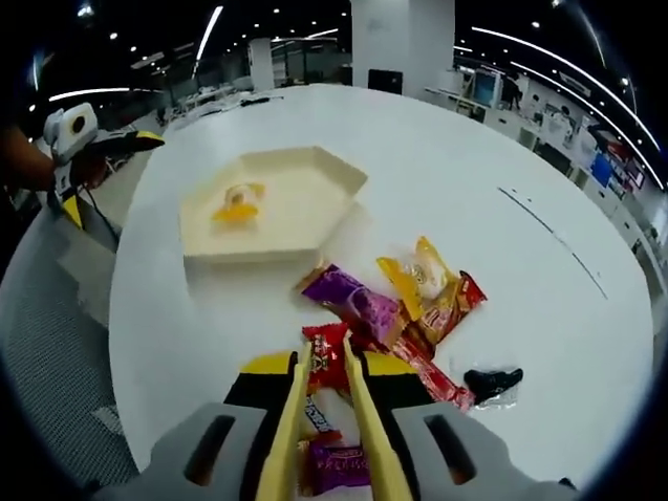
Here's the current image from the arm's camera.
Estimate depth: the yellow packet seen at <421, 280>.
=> 14.9 centimeters
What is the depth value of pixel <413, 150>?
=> 37.0 centimeters
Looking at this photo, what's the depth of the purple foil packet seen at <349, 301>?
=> 14.6 centimeters
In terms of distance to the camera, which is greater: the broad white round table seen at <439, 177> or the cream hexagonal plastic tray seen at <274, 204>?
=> the broad white round table
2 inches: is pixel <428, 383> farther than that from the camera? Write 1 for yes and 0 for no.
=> 1
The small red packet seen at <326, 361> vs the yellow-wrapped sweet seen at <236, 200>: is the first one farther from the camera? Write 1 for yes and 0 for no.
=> 0
